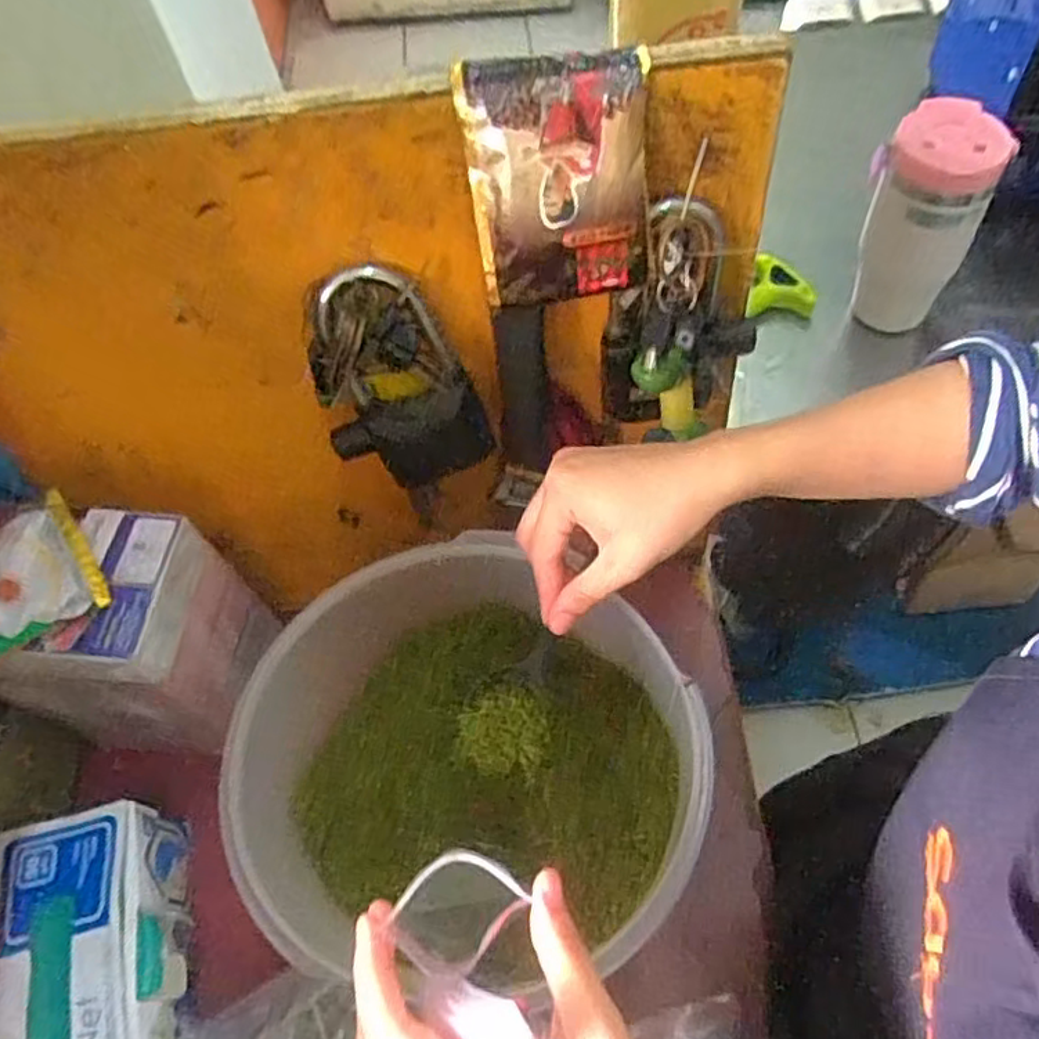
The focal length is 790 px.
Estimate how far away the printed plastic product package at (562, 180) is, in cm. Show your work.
Opposite edges: (549, 55), (549, 304)
Actual size ≈ 12.0 cm
Size in the image = 304 - 55 = 249 px
Distance = focal length · actual size / size in the image = 790 · 12.0 / 249 = 38.1 cm
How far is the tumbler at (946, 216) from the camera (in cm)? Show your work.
Opposite edges: (973, 100), (862, 327)
Actual size ≈ 22.3 cm
Size in the image = √((973 - 862)² + (327 - 100)²) = 253 px
Distance = focal length · actual size / size in the image = 790 · 22.3 / 253 = 69.6 cm
